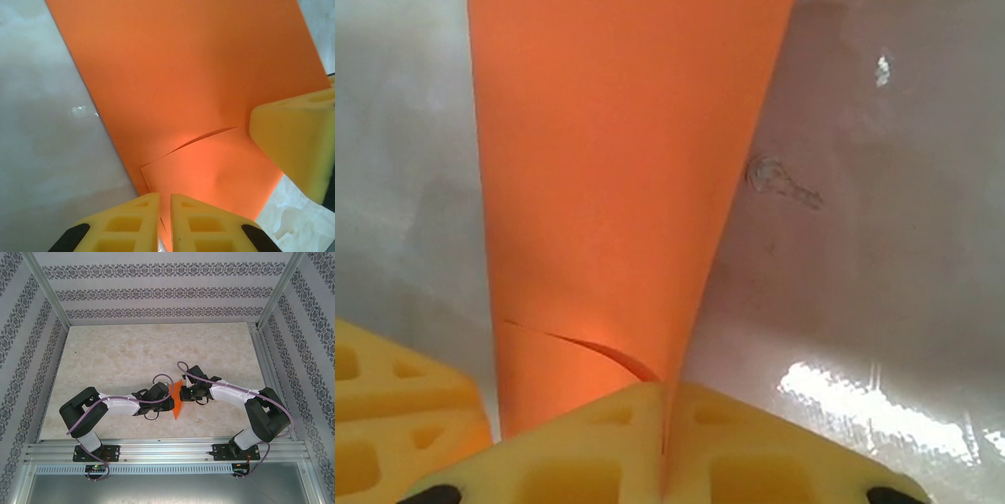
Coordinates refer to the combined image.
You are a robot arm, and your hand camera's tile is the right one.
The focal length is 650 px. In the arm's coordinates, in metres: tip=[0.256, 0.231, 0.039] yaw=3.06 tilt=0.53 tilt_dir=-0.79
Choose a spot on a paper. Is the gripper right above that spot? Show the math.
Paper: pixel (630, 65)
Where the gripper would land: (735, 340)
Offset right in the picture ≈ -0.020 m
Offset up in the picture ≈ 0.051 m
Picture right, in the arm's axes = (cos(yaw), sin(yaw)) = (cos(3.06), sin(3.06)) = (-0.997, 0.082)
Picture up, in the arm's axes = (-sin(yaw), cos(yaw)) = (-0.082, -0.997)
Move = offset right * picture right + offset up * picture up = -0.020 * (-0.997, 0.082) + 0.051 * (-0.082, -0.997) = (0.016, -0.052) m
Target = tip + move = (0.256, 0.231) + (0.016, -0.052) = (0.272, 0.179) m
Distance to move = sqrt(0.016^2 + (-0.052)^2) = 0.054 m
Lined up (within 0.02 m)? 0.054 >= 0.02, so no
